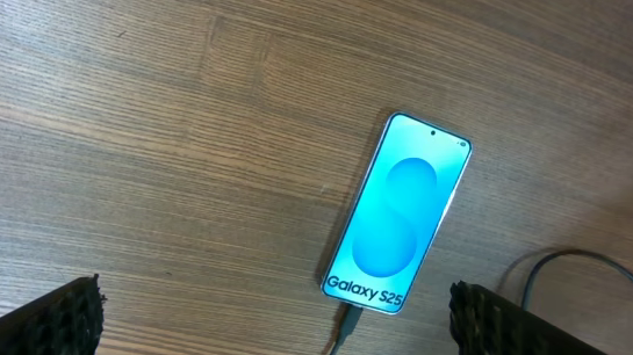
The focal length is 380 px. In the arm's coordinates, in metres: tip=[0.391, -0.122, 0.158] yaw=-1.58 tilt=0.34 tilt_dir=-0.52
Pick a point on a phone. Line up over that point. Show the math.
Phone: at (421, 156)
Going straight down, the gripper lands at: (241, 176)
Error right in the picture ≈ 0.130 m
Error up in the picture ≈ 0.014 m
Picture right, in the arm's axes = (cos(yaw), sin(yaw)) = (cos(-1.58), sin(-1.58)) = (-0.009, -1.000)
Picture up, in the arm's axes = (-sin(yaw), cos(yaw)) = (1.000, -0.009)
Move = error right × picture right + error up × picture up = 0.130 × (-0.009, -1.000) + 0.014 × (1.000, -0.009) = (0.013, -0.130) m
New position = tip + move = (0.391, -0.122) + (0.013, -0.130) = (0.404, -0.252) m
Length of the move = √(0.013² + (-0.130)²) = 0.131 m
Lined up already (within 0.02 m)? 0.131 ≥ 0.02, so no
